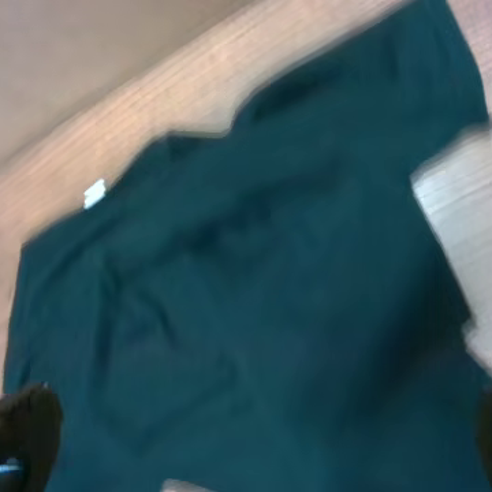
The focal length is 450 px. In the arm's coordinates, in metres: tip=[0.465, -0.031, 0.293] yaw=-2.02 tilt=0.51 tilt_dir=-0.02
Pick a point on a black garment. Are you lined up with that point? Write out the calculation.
Black garment: pixel (241, 309)
Going straight down, the gripper lands at: (347, 295)
Offset right in the image ≈ -0.095 m
Offset up in the image ≈ -0.016 m
Image right, in the arm's axes = (cos(yaw), sin(yaw)) = (cos(-2.02), sin(-2.02)) = (-0.434, -0.901)
Image up, in the arm's axes = (-sin(yaw), cos(yaw)) = (0.901, -0.434)
Move = offset right × image right + offset up × image up = -0.095 × (-0.434, -0.901) + (-0.016) × (0.901, -0.434) = (0.027, 0.093) m
Goal = tip + move = (0.465, -0.031) + (0.027, 0.093) = (0.492, 0.062) m
Distance to move = √(0.027² + 0.093²) = 0.097 m
Lined up (within 0.02 m)? 0.097 ≥ 0.02, so no
